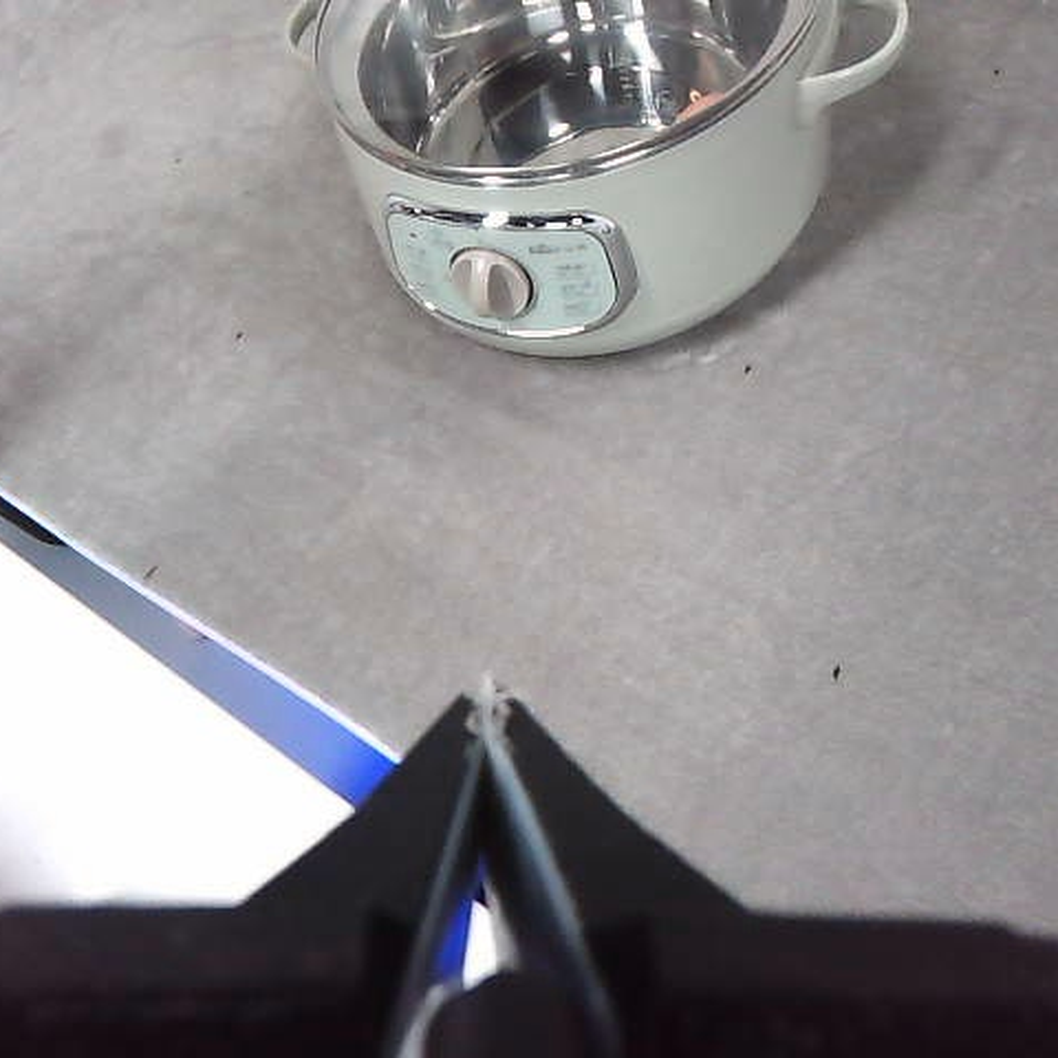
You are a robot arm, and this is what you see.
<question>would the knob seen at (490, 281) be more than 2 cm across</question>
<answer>yes</answer>
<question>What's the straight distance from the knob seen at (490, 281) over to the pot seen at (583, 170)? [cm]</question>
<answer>6.4 cm</answer>
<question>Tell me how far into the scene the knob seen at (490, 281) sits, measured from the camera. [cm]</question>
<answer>44.1 cm</answer>
